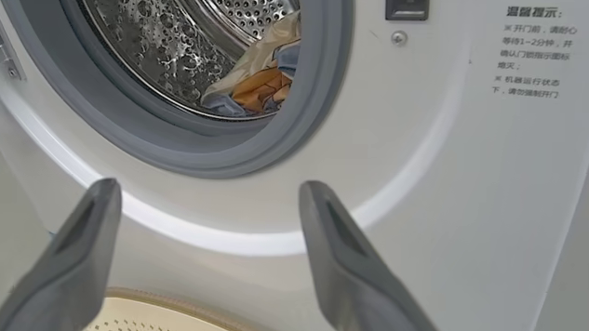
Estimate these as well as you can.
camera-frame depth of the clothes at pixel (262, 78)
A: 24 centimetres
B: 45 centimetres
B
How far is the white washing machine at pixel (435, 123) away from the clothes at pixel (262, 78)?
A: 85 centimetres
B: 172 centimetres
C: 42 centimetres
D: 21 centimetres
D
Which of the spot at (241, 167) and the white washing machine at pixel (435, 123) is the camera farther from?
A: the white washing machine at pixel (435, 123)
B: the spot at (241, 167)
B
